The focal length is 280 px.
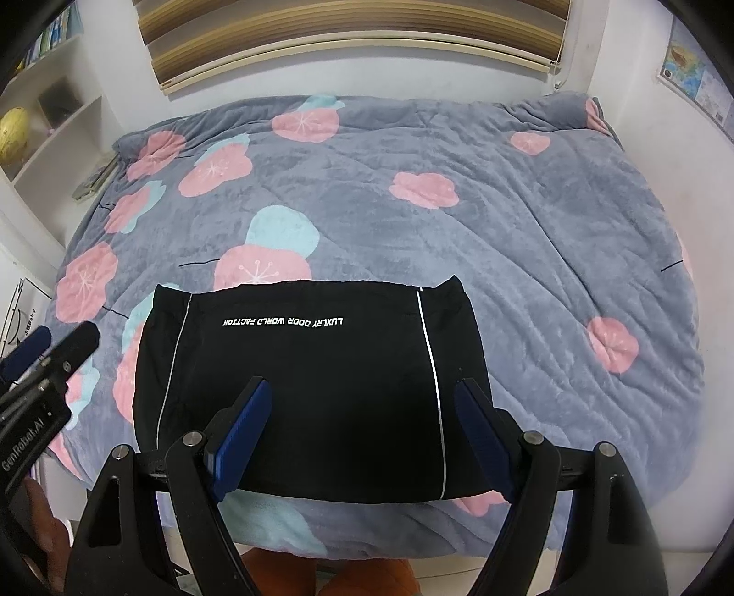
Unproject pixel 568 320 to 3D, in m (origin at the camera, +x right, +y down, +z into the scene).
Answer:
(0.345, 0.022, 0.393)

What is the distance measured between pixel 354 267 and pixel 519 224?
1.129 feet

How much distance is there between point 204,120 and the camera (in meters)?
0.695

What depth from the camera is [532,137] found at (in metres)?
0.575

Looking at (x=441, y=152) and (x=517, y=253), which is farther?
(x=441, y=152)

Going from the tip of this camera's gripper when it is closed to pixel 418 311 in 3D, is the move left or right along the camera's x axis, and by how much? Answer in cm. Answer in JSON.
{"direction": "right", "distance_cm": 7.6}

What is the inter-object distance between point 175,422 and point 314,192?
53.9 centimetres

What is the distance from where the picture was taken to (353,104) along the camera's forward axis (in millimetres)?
694

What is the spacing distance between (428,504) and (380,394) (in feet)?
0.568

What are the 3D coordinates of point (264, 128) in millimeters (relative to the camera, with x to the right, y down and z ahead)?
(-308, -546, 704)

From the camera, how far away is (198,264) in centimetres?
54.3

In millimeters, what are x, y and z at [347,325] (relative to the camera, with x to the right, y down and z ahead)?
(-24, 26, 401)

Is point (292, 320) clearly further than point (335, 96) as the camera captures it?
No

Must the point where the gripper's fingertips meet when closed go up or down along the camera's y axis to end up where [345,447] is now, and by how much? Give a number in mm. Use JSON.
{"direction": "down", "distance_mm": 136}

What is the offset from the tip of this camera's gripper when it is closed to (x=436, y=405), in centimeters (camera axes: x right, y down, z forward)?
(8.9, 8.8, 21.1)

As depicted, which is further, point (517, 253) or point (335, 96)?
point (335, 96)

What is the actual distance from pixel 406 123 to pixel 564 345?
687mm

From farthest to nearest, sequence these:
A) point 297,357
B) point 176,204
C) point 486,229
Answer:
point 176,204, point 486,229, point 297,357

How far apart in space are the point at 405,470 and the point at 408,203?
49.0 cm

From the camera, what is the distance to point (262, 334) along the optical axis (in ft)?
1.303

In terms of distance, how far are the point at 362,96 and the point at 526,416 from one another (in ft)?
3.112

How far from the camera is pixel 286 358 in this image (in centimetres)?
38.1

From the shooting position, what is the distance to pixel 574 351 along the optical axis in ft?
1.204

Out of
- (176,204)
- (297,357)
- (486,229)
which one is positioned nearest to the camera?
(297,357)

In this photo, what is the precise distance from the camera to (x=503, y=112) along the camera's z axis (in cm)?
63.5

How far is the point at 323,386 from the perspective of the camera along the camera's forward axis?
1.188 ft

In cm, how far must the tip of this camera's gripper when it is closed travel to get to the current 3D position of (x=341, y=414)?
23.7
